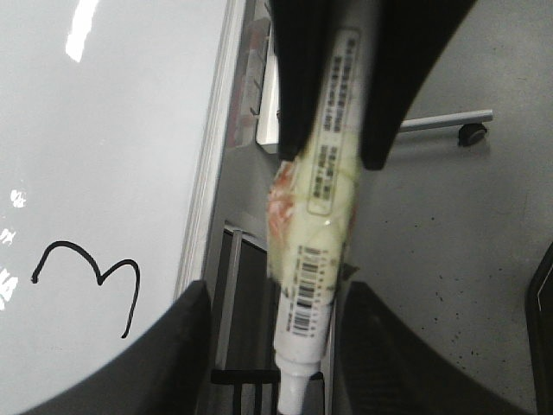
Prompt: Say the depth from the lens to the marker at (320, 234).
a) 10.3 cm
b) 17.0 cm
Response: a) 10.3 cm

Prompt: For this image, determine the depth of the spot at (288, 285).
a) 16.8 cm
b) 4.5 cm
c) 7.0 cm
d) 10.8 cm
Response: d) 10.8 cm

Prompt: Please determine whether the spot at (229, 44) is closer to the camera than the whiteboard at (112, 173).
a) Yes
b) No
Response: b) No

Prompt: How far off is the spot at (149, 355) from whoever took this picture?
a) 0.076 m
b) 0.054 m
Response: a) 0.076 m

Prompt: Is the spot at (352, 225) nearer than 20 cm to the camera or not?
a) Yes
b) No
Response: a) Yes

